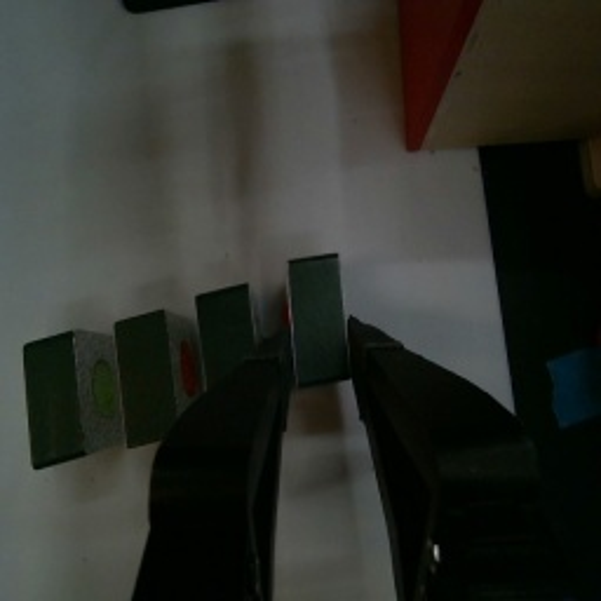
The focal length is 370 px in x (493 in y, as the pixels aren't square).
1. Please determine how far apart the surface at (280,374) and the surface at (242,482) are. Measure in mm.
It's about 47 millimetres.
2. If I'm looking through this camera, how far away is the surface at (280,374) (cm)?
Maybe 11.5 centimetres.
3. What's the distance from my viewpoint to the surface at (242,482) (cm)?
Depth: 7.0 centimetres.
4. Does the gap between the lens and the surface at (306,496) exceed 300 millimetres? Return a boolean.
false
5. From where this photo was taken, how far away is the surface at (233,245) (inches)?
Somewhere near 6.9 inches.
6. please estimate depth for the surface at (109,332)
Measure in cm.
The depth is 17.3 centimetres.
